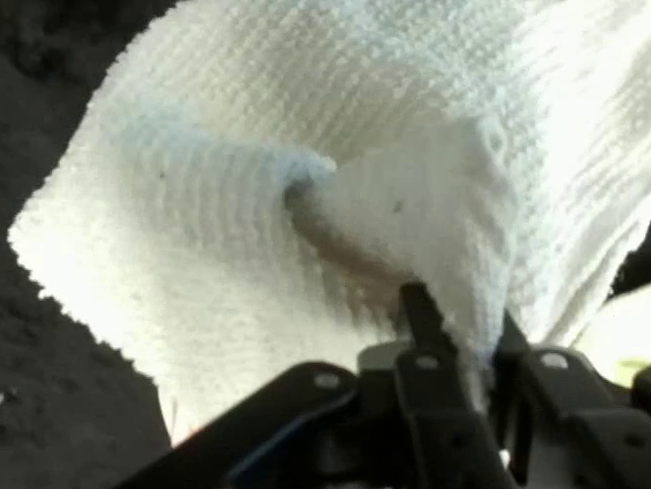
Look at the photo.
Need depth of the spot at (388, 322) from the camera. [inches] A rough figure will do.
About 6 inches

In this picture, how far from the camera is the spot at (286, 379), in inches? A rough figure will do.
About 5 inches

whats closer to the camera the spot at (55, 313) or the spot at (88, 23)
The spot at (88, 23)

Ranking the spot at (337, 307) and the spot at (13, 469) by distance from the camera, which comes out farther?
The spot at (13, 469)

From where this photo was taken, how far away is the spot at (534, 421), in inches? A rough figure will do.
About 5 inches

